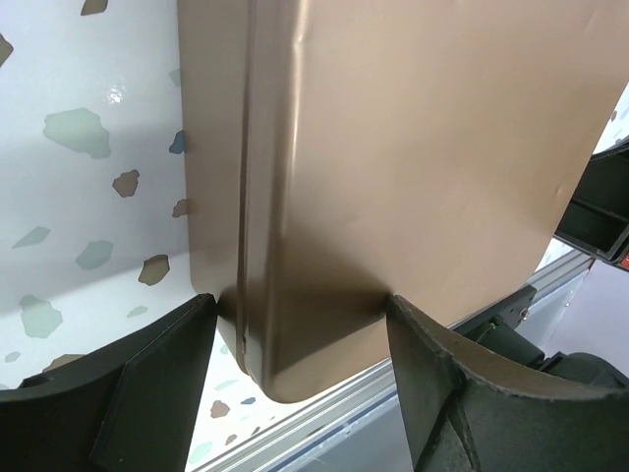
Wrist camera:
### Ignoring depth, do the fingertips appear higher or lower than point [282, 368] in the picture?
Higher.

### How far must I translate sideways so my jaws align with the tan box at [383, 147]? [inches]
Right by 1.0 inches.

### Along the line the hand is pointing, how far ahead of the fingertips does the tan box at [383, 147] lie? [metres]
~0.011 metres.

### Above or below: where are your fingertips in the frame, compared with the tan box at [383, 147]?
Below.

